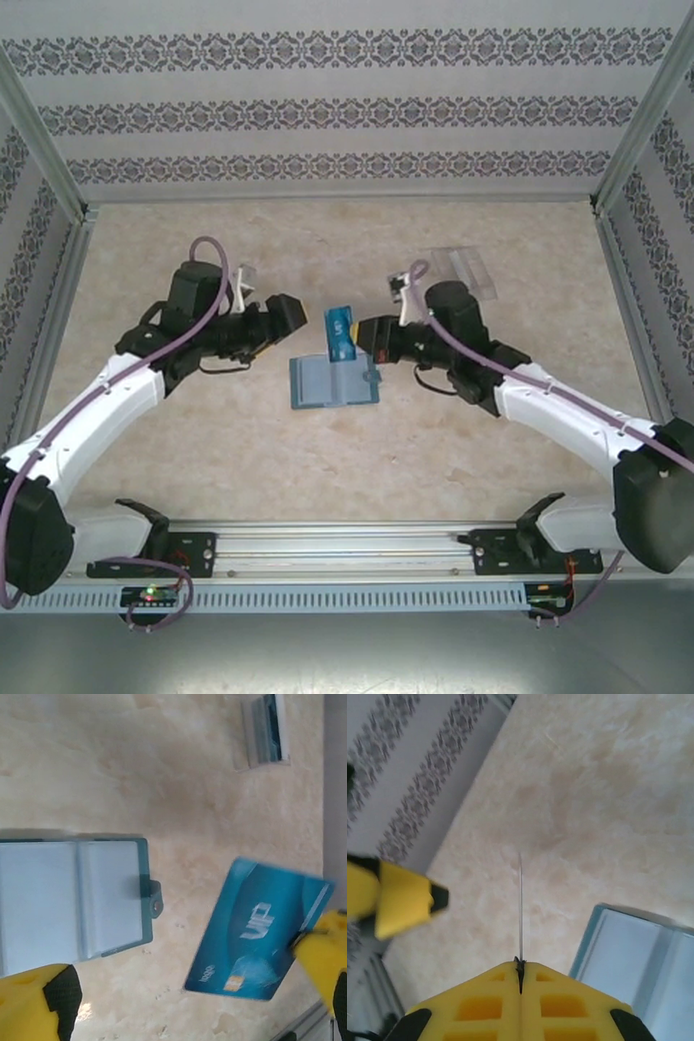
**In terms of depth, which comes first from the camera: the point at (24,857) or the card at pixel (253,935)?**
card at pixel (253,935)

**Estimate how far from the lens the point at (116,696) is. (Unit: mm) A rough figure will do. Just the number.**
304

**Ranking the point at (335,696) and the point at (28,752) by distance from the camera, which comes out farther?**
point at (335,696)

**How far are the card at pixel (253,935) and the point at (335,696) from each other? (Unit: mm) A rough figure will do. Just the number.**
773

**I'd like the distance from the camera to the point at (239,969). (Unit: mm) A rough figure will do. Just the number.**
168

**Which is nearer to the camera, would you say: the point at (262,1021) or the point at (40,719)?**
point at (40,719)

